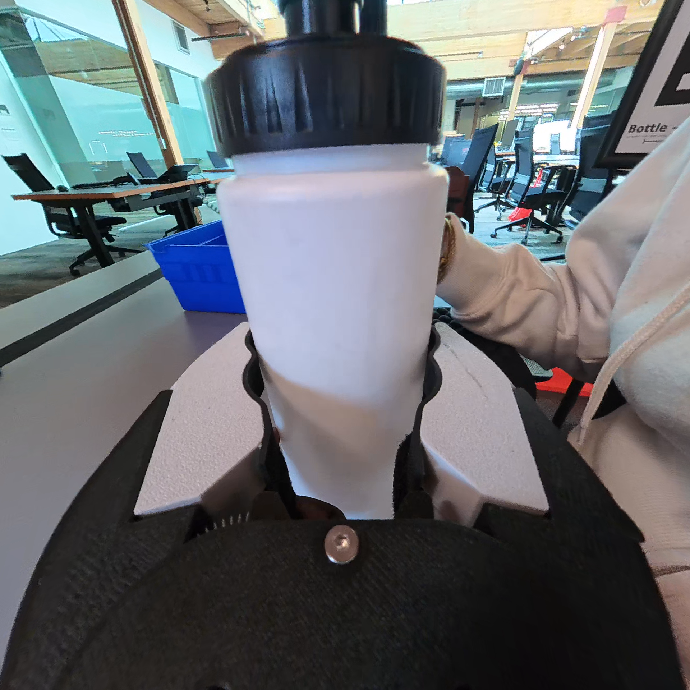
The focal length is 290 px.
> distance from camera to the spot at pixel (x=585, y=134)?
Approximately 212.1 centimeters
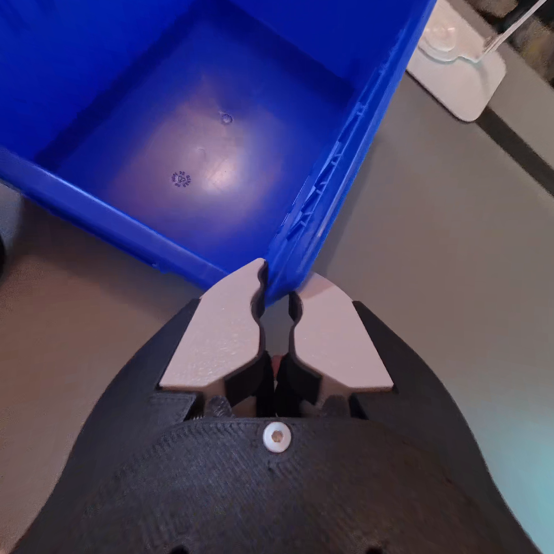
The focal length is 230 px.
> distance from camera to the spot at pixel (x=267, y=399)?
Approximately 17.7 centimeters
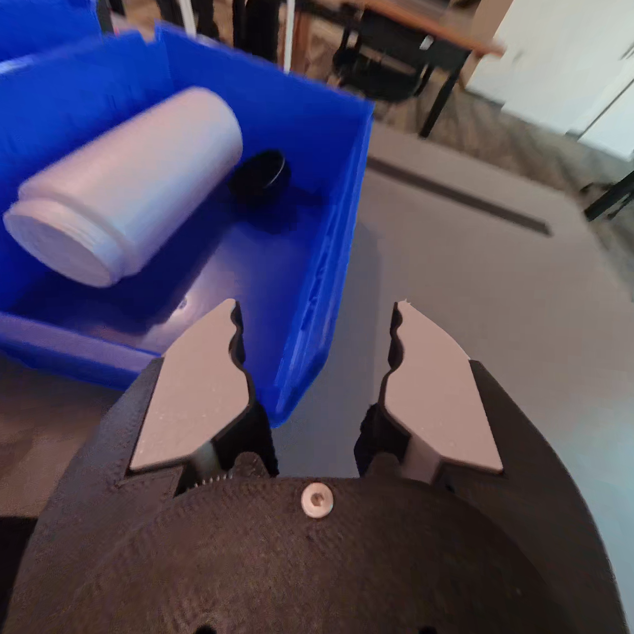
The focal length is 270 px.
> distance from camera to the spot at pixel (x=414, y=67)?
Approximately 150.1 centimeters
